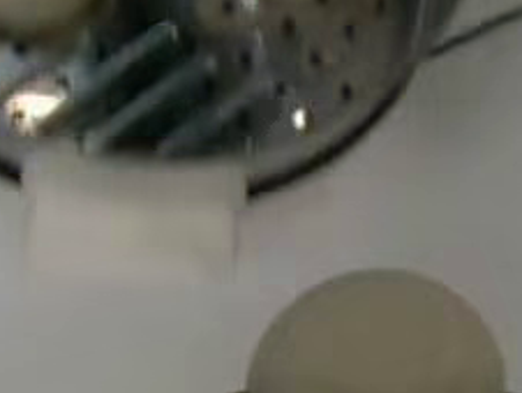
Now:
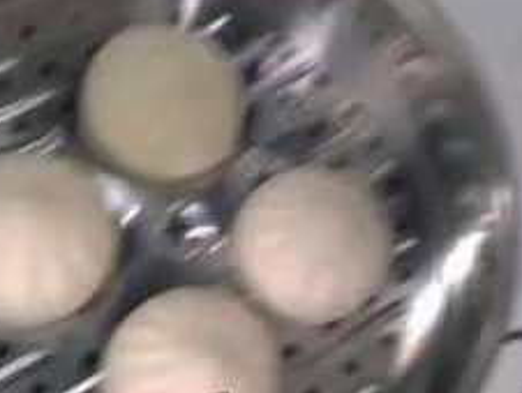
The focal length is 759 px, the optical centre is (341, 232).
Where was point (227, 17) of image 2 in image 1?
out of view
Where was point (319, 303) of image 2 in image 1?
out of view
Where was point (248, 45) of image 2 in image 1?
out of view
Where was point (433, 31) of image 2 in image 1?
out of view
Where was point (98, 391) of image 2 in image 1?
[115, 78]
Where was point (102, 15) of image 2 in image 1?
out of view
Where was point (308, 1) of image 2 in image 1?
out of view
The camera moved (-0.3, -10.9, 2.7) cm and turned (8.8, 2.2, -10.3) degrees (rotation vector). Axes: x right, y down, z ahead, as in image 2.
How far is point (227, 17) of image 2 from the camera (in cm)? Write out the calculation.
Same point in image 1: out of view, so can't triangulate
Depth by eye ≈ 41.8 cm
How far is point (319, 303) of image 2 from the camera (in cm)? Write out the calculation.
Same point in image 1: out of view, so can't triangulate
Depth by eye ≈ 35.0 cm
